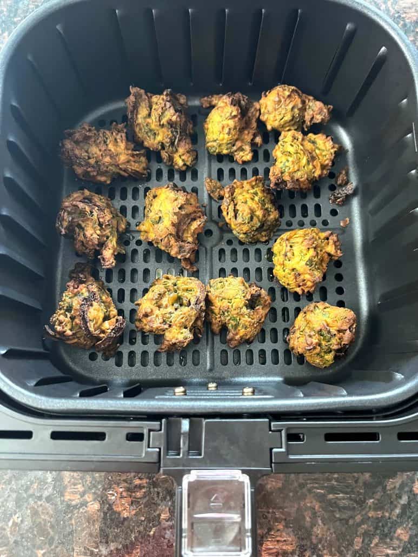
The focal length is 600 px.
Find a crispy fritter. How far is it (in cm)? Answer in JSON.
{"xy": [87, 314], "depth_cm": 39.9}
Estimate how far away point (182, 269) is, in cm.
44.0
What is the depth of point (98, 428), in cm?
31.7
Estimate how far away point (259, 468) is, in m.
0.314
